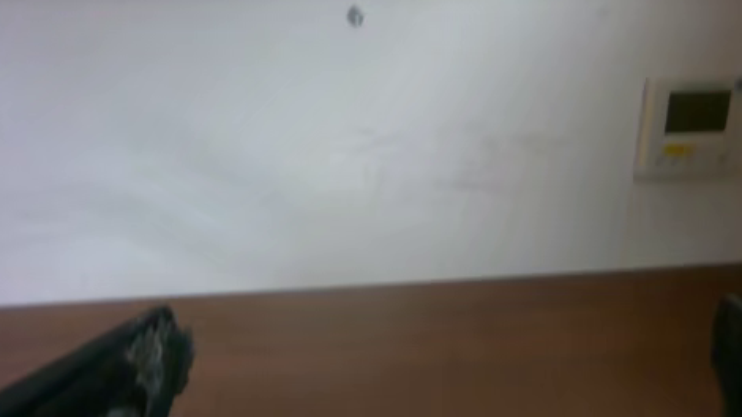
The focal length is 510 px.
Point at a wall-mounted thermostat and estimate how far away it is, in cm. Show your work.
Position in the image: (692, 109)
Opposite edges: (690, 81), (690, 176)
Apparent span = 176 - 81 = 95 px
True span ≈ 11.8 cm
Distance = focal length * true span / apparent span = 510 * 11.8 / 95 = 63.3 cm
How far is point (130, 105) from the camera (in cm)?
56.1
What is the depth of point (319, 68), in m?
0.571
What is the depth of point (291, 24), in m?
0.554
